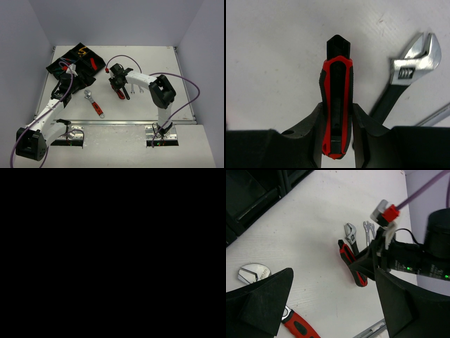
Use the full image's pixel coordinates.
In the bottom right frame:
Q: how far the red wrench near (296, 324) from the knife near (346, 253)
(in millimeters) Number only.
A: 191
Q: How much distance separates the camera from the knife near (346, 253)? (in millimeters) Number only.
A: 343
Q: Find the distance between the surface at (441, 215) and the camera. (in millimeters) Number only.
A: 187
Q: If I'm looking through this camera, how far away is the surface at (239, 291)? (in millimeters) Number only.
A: 83
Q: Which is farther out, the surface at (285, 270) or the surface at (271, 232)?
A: surface at (271, 232)
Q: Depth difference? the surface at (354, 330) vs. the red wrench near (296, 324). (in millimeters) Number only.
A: 124
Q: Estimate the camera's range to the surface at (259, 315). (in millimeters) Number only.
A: 87
